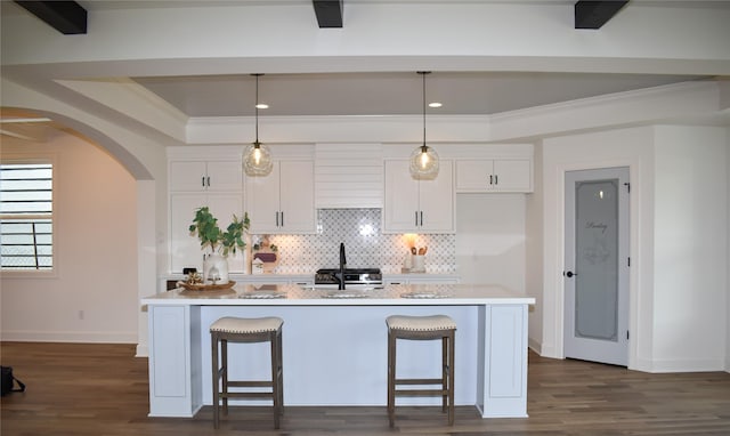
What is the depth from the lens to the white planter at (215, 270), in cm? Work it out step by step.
Edge pixels: (215, 253), (215, 283)
Physical size parallel to the image plane ≈ 25.7 cm
Apparent size = 283 - 253 = 30 px
Focal length ≈ 450 px
Distance = focal length * physical size / apparent size = 450 * 25.7 / 30 = 385.5 cm
